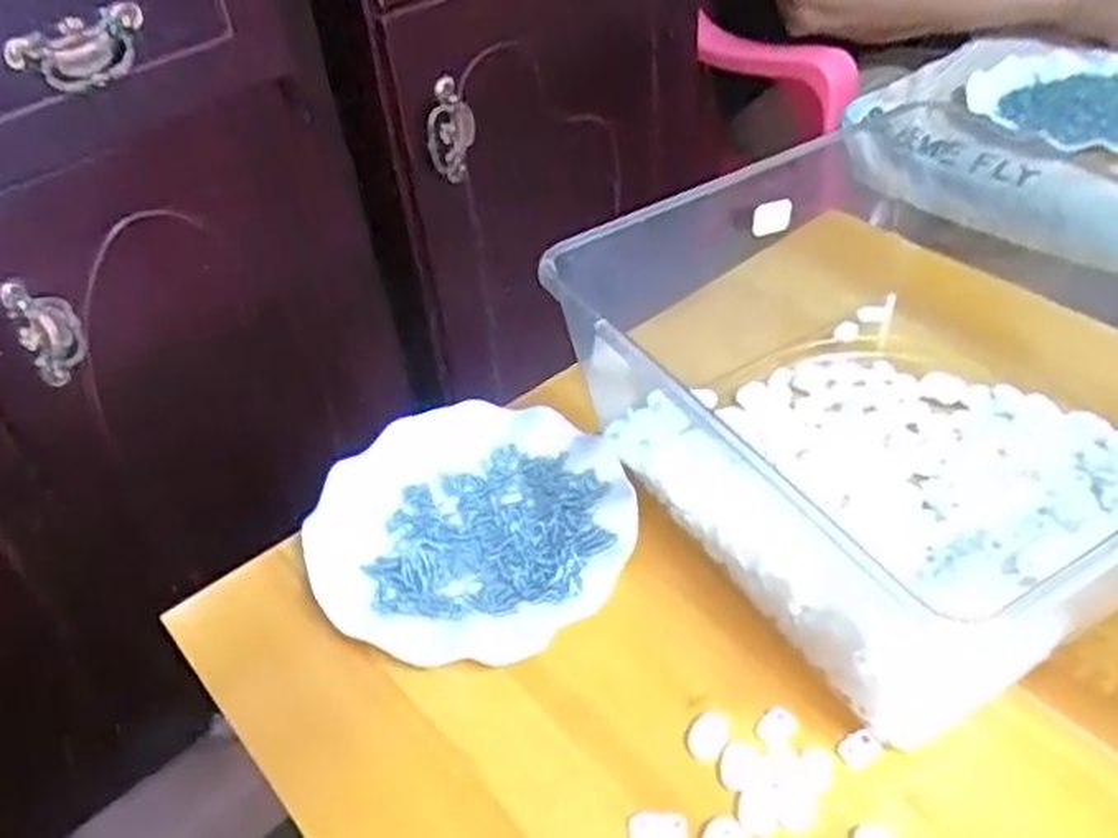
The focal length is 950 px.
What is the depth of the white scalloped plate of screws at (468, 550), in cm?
54.9
